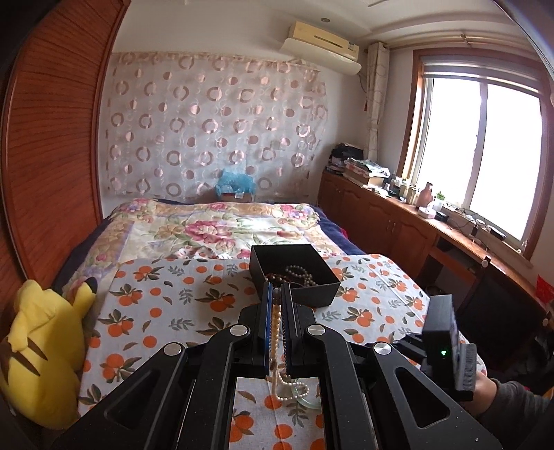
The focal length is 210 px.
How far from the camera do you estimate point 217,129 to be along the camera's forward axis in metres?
1.808

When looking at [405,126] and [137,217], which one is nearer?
[137,217]

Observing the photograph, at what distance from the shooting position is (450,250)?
42.35 inches

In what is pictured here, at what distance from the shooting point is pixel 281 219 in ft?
4.718

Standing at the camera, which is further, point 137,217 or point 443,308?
point 137,217

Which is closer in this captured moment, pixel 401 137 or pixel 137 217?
pixel 137 217

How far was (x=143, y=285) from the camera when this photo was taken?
325 millimetres

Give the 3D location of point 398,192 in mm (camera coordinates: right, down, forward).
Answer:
(1144, -403, 1740)

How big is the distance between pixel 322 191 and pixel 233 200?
1060 mm

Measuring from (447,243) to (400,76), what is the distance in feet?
5.865

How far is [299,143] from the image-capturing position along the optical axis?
209.1 centimetres

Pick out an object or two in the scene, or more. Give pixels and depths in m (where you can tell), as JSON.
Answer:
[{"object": "floral bed", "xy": [215, 228], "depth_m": 1.177}, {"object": "yellow plush toy", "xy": [42, 353]}, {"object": "wooden wardrobe", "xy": [48, 138]}, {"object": "window", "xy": [452, 138]}, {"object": "black open box", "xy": [294, 273], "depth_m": 0.431}, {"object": "pearl necklace", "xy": [276, 322]}]

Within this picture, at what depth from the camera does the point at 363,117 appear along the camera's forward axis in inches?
81.76

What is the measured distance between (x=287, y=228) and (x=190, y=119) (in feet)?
4.585

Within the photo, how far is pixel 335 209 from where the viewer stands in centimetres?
219.3

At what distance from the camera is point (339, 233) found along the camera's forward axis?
4.541ft

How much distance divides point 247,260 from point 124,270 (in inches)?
10.45

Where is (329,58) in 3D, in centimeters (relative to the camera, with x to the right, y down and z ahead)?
(55.2, -185.4, 160.8)
